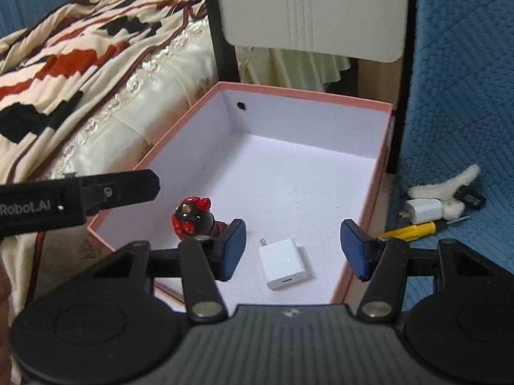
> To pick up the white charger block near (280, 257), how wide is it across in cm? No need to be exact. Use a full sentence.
The width across the white charger block near (280, 257) works out to 5 centimetres.
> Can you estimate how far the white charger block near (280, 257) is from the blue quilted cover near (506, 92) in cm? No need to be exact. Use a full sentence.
The direct distance between the blue quilted cover near (506, 92) and the white charger block near (280, 257) works out to 36 centimetres.
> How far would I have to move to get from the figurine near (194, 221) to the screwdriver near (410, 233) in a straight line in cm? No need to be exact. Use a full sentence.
A string stretched from the figurine near (194, 221) to the screwdriver near (410, 233) would measure 29 centimetres.
